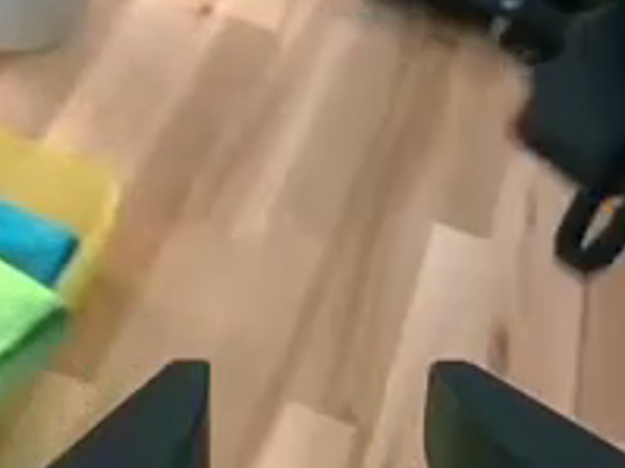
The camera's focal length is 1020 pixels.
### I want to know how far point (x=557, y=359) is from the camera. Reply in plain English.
It's 547 millimeters away.

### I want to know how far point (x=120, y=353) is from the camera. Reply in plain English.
It's 496 millimeters away.

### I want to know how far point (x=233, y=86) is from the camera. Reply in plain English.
It's 629 millimeters away.

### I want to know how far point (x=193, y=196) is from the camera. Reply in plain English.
It's 568 millimeters away.

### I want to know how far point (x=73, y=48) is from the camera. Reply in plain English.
It's 624 millimeters away.

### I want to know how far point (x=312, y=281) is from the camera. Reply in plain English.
It's 547 millimeters away.

